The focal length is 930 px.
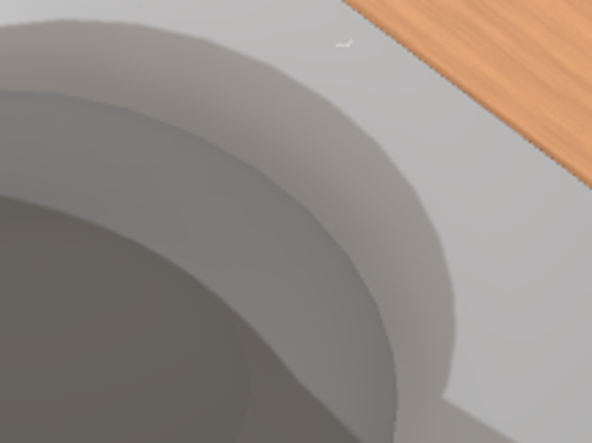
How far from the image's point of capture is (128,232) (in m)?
0.216

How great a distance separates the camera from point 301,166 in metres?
0.212

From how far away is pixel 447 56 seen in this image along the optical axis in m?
0.198

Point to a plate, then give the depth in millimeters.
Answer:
(26,350), 235 millimeters

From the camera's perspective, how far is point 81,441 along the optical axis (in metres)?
0.251

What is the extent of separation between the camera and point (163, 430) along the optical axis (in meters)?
0.248

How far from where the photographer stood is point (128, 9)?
0.194 meters
